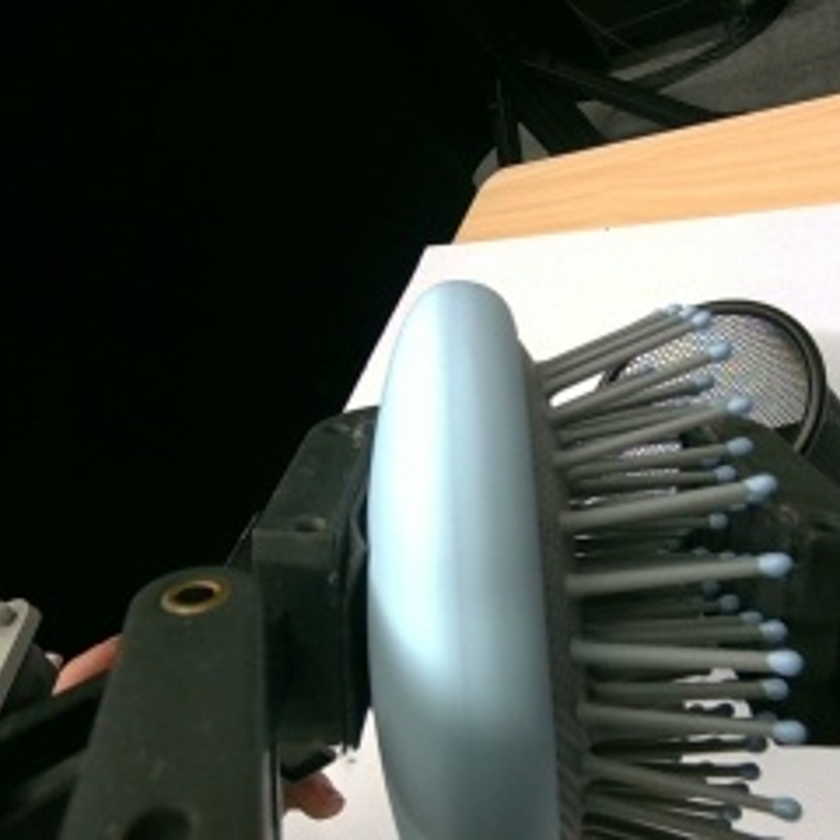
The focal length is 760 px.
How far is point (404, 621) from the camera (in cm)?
7.1
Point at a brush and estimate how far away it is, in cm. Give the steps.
Position in the image: (589, 666)
Opposite edges: (376, 560), (796, 560)
Apparent size = 796 - 376 = 420 px
Real size ~ 4.2 cm
Distance from the camera = focal length * real size / apparent size = 760 * 4.2 / 420 = 7.6 cm
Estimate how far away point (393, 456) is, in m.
0.079
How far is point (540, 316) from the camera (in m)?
0.506
